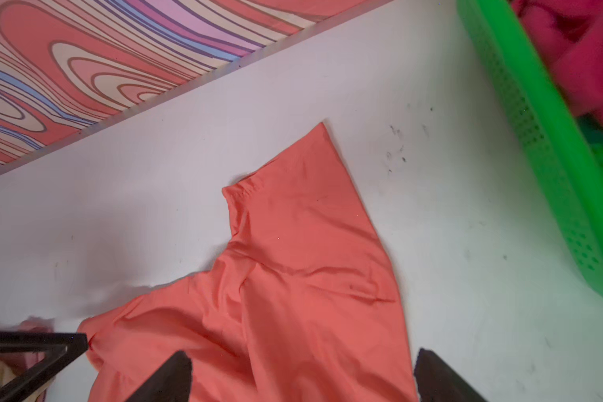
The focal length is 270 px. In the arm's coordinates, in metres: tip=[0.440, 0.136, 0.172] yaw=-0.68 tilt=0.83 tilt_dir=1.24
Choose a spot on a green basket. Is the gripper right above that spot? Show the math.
Green basket: pixel (602, 213)
Spot straight below the gripper: (360, 327)
Error right in the image ≈ 0.134 m
Error up in the image ≈ 0.058 m
Image right, in the arm's axes = (cos(yaw), sin(yaw)) = (cos(-0.68), sin(-0.68)) = (0.778, -0.629)
Image up, in the arm's axes = (-sin(yaw), cos(yaw)) = (0.629, 0.778)
Move = error right · image right + error up · image up = 0.134 · (0.778, -0.629) + 0.058 · (0.629, 0.778) = (0.141, -0.039) m
New position = tip + move = (0.440, 0.136) + (0.141, -0.039) = (0.581, 0.097) m
Distance to move = √(0.141² + (-0.039)²) = 0.146 m
Lined up (within 0.02 m)? 0.146 ≥ 0.02, so no
